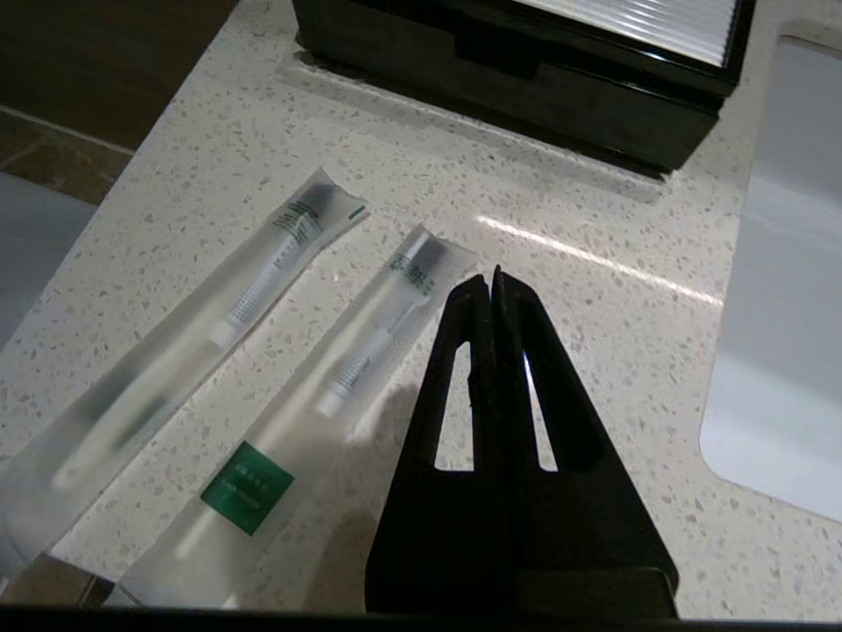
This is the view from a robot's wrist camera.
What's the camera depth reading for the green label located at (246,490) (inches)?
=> 9.0 inches
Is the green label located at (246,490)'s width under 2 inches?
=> yep
